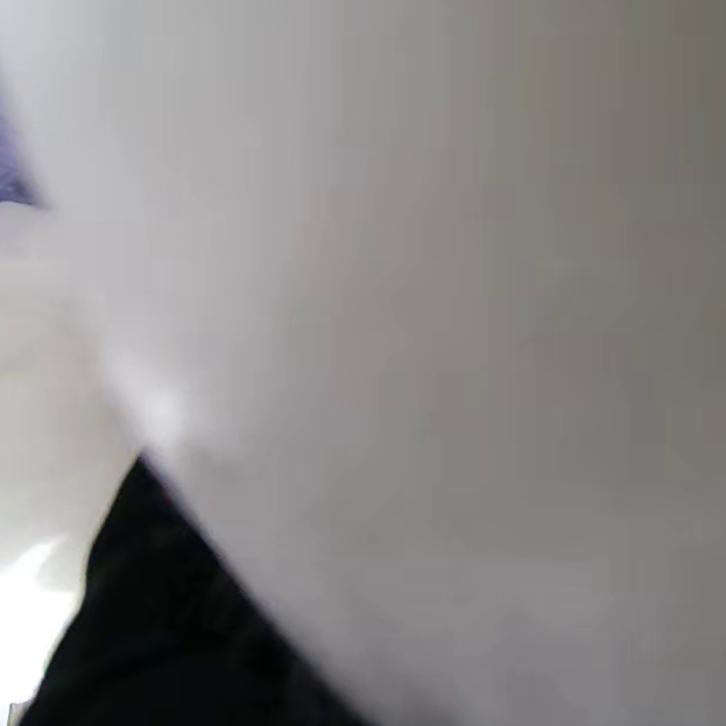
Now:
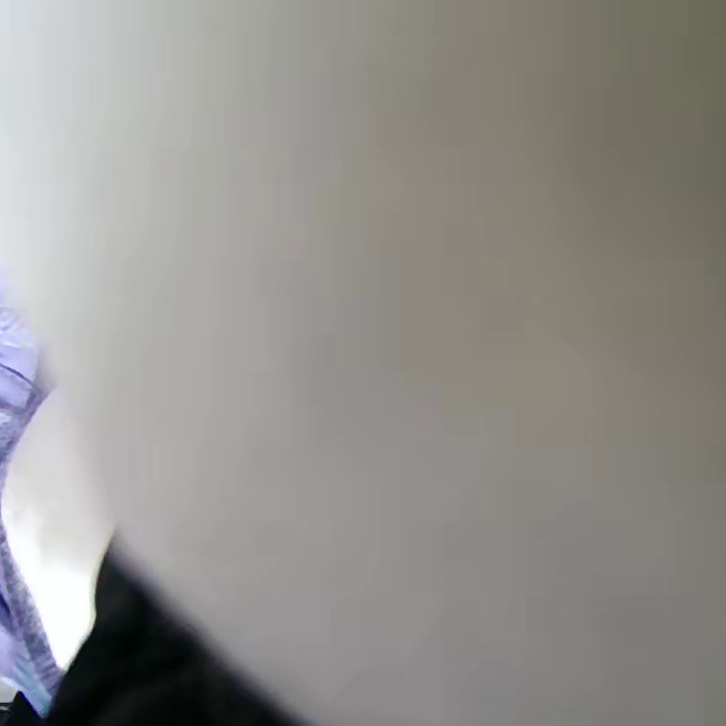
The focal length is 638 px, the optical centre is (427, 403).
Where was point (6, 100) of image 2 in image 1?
out of view
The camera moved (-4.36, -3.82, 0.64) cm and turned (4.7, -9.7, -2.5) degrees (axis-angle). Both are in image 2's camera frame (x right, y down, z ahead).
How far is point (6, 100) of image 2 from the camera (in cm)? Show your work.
Match in image 1: out of view, so can't triangulate
Depth ≈ 10.4 cm
